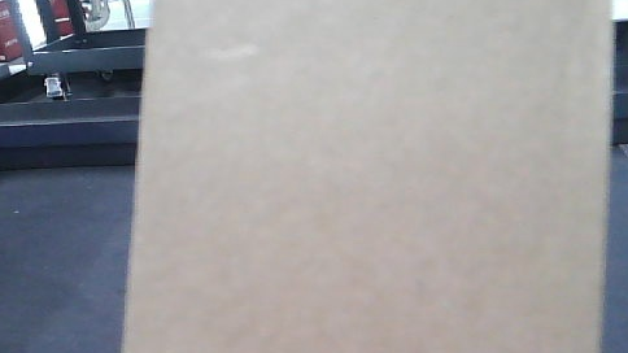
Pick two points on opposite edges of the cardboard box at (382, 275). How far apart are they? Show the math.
Physical span ≈ 5.6 cm
Edges: (130, 264), (602, 286)
Span in the image = √((602 − 130)² + (286 − 264)²) = 473 px
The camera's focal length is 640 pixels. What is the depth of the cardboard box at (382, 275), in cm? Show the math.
Depth = focal length × physical span / span in the image = 640 × 5.6 / 473 = 7.6 cm
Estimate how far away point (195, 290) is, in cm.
7.8
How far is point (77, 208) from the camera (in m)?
0.97
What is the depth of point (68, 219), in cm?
94.1
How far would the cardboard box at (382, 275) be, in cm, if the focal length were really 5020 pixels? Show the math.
Depth = focal length × physical span / span in the image = 5020 × 5.6 / 473 = 59.4 cm
